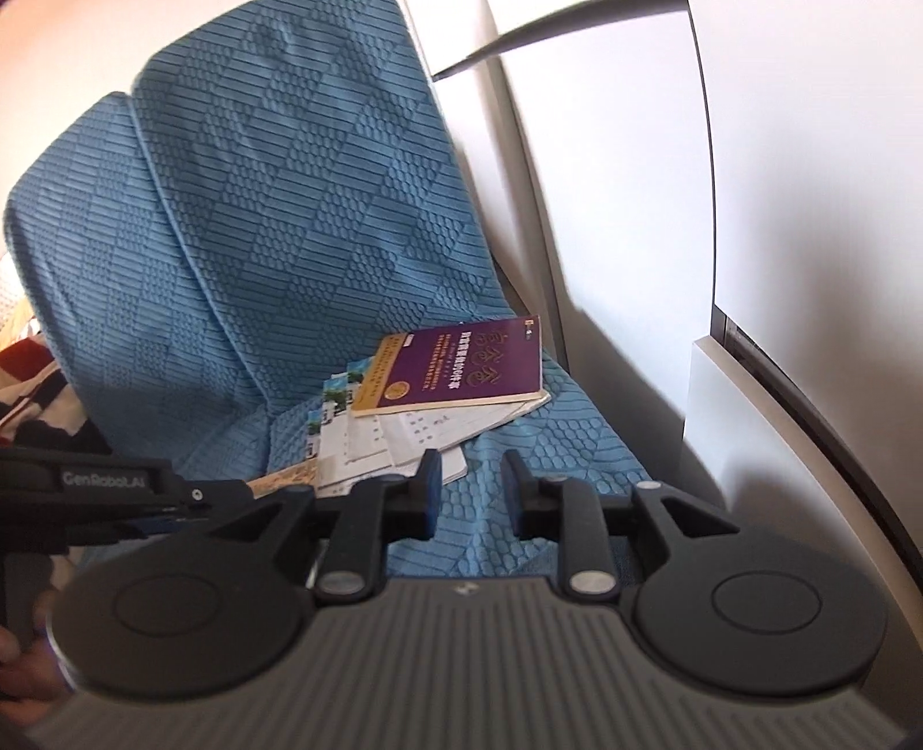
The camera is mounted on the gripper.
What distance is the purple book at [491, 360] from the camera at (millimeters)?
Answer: 498 millimeters
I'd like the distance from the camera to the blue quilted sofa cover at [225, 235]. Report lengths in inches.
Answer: 16.9 inches
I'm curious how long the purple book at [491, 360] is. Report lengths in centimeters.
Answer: 21.4 centimeters
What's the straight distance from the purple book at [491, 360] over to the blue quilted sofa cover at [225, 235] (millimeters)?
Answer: 348 millimeters
